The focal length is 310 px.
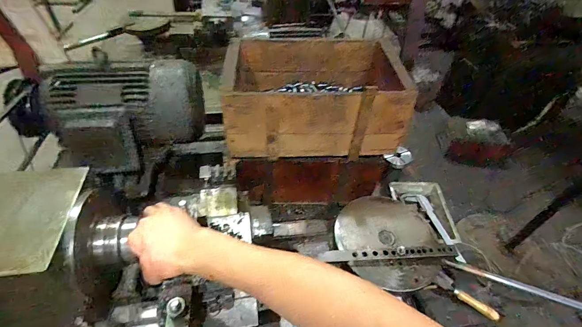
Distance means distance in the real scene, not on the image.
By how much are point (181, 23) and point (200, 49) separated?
0.656ft

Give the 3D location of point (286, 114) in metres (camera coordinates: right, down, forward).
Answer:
(-0.009, -0.092, 0.578)

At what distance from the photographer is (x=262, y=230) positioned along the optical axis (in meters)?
0.56

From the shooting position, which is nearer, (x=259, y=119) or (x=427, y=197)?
(x=259, y=119)

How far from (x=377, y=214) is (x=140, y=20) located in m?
1.16

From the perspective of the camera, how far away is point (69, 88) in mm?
633

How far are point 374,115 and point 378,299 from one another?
1.240 ft

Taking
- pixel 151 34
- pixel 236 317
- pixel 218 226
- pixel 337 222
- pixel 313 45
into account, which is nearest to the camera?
pixel 236 317

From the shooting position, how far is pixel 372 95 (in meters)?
0.55

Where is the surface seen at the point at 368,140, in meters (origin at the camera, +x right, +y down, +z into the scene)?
(0.156, -0.047, 0.620)

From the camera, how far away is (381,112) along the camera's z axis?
574 millimetres

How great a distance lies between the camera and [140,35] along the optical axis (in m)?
1.22

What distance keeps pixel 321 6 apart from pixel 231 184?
2.988 feet

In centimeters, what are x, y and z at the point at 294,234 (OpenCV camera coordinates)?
(0.7, 13.6, 58.6)

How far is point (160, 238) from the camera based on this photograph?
0.35 meters

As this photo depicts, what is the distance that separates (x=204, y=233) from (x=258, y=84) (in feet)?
1.57

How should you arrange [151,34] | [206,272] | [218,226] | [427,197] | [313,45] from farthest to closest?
[151,34], [427,197], [313,45], [218,226], [206,272]

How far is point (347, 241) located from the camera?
1.797 ft

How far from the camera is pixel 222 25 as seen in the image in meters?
1.08

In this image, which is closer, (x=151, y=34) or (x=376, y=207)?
(x=376, y=207)

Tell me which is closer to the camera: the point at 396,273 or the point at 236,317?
the point at 236,317

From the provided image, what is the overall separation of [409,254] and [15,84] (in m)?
0.86

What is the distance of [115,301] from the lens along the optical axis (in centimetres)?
46.9
